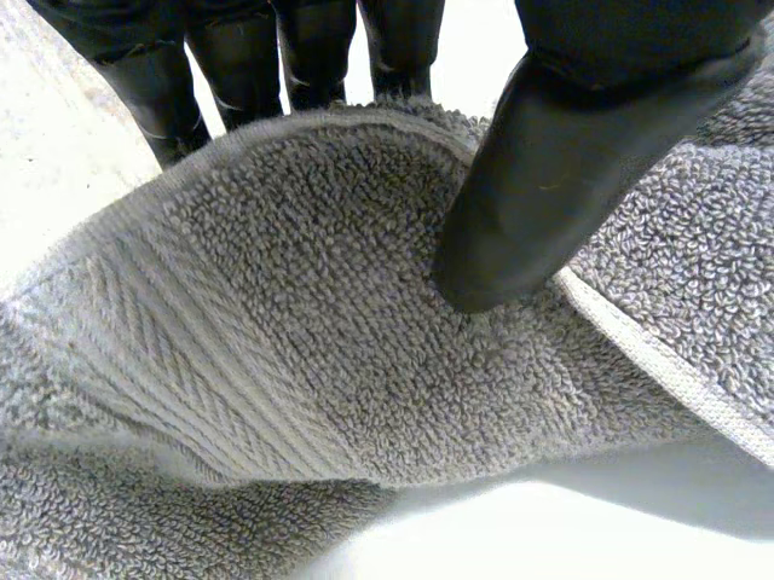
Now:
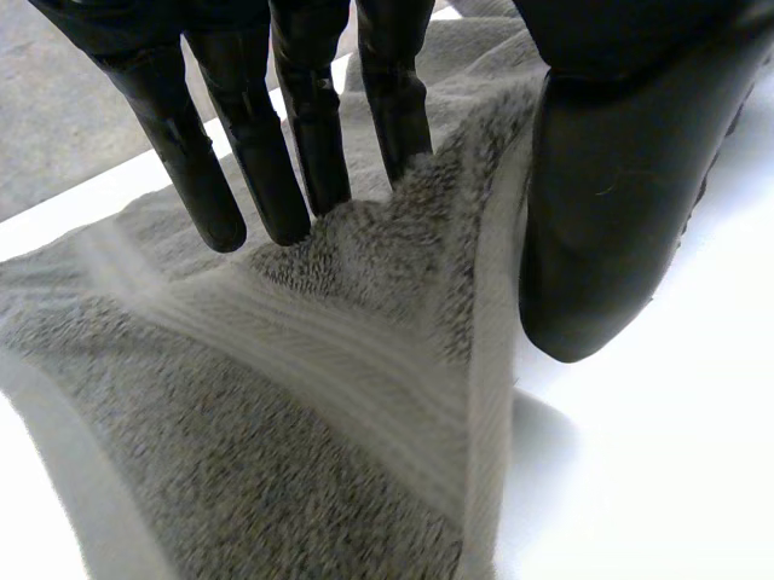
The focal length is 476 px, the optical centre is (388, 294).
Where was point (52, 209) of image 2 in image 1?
out of view
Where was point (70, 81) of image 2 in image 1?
out of view
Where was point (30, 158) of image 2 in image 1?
out of view
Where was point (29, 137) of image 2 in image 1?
out of view
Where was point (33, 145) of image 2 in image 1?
out of view
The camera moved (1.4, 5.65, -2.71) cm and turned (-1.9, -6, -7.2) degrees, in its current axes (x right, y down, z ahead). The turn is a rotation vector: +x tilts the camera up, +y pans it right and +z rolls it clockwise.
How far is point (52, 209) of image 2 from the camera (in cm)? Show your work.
Match in image 1: out of view, so can't triangulate
Depth by eye ≈ 52.0 cm
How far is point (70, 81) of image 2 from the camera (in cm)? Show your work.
Match in image 1: out of view, so can't triangulate
Depth by eye ≈ 53.5 cm
